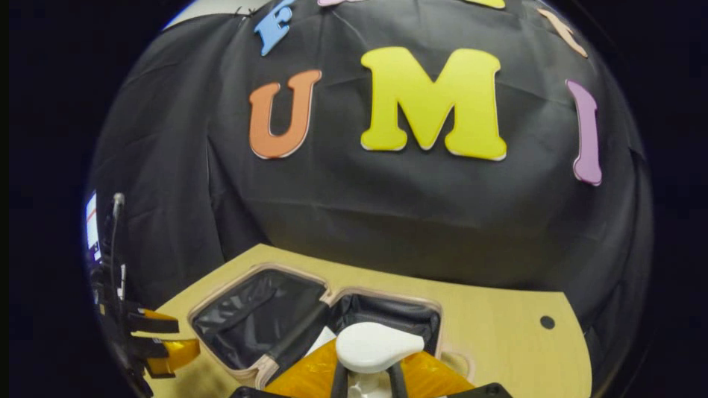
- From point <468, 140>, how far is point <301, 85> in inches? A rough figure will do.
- 20 in
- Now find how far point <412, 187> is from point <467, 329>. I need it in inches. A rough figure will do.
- 16 in
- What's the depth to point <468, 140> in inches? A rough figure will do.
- 21 in
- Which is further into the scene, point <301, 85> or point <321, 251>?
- point <321, 251>
